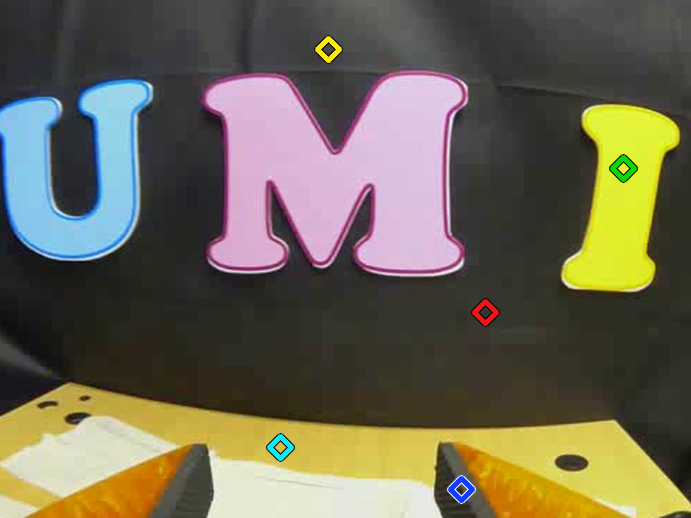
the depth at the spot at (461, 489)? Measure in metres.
0.111
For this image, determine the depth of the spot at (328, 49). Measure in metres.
0.553
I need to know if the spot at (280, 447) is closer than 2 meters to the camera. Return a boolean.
true
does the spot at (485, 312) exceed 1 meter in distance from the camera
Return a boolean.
false
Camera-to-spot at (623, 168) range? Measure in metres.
0.552
